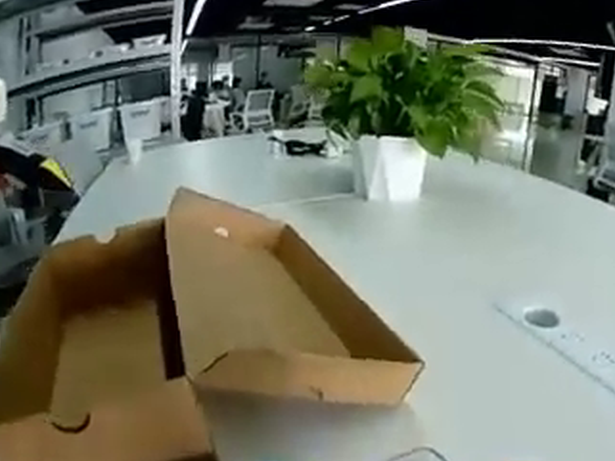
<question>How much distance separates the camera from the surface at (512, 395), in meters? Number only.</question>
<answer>0.274</answer>
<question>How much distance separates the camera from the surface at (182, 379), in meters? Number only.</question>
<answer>0.198</answer>
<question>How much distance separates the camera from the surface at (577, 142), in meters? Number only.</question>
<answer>4.491</answer>
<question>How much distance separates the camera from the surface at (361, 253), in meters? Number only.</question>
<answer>0.546</answer>
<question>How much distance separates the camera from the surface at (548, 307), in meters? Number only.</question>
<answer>0.387</answer>
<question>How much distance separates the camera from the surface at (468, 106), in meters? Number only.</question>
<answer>0.652</answer>
